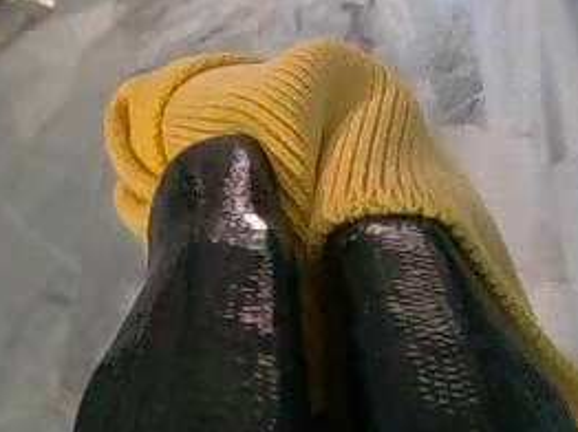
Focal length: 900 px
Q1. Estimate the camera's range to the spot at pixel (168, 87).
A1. ~10.9 centimeters

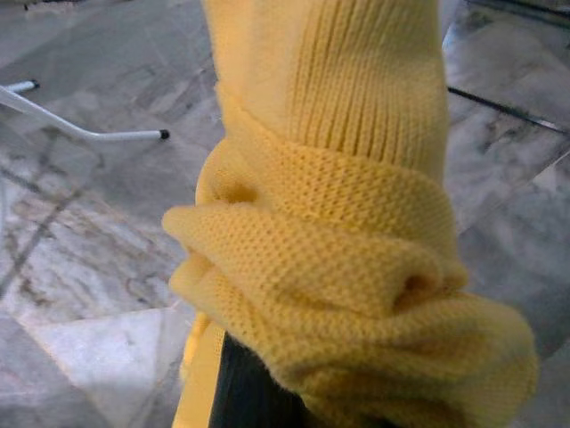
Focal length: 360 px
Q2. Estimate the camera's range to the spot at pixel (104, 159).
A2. ~100.6 centimeters

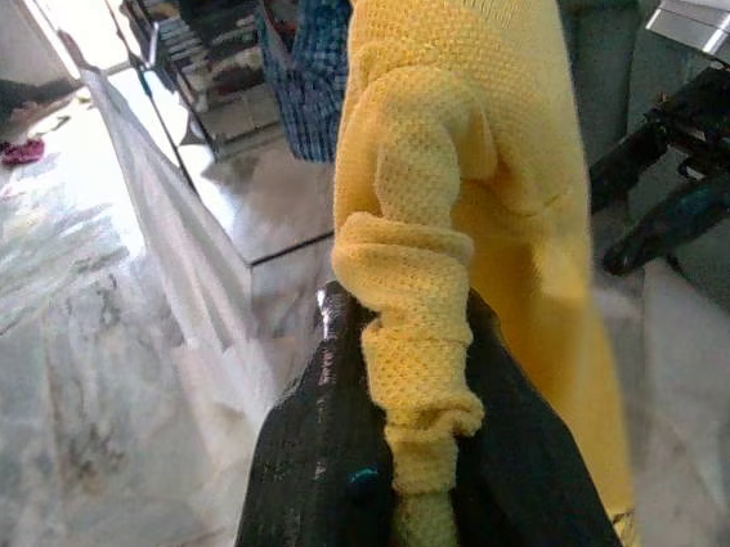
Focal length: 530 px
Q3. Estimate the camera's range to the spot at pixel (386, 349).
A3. ~6.3 centimeters

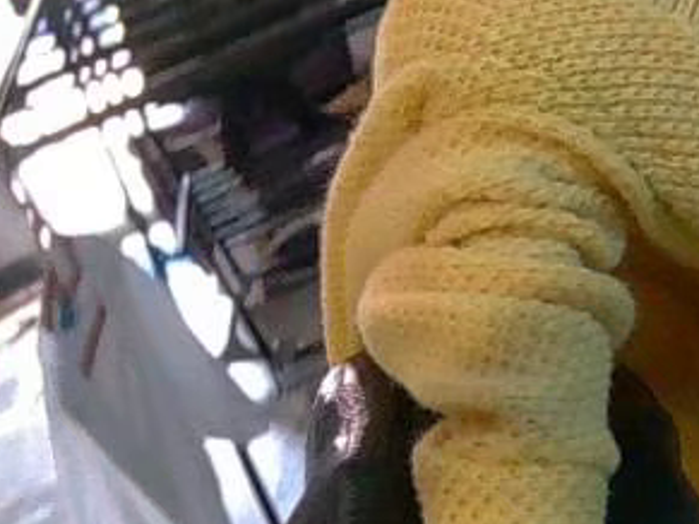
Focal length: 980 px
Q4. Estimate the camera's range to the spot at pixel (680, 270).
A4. ~7.7 centimeters

